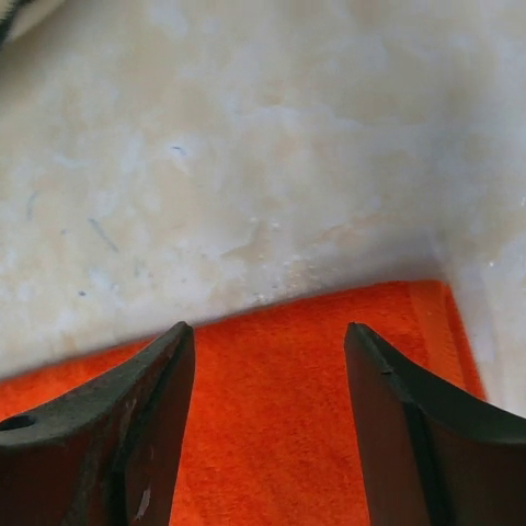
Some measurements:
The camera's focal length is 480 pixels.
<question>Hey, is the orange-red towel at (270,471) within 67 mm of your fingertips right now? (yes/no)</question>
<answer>no</answer>
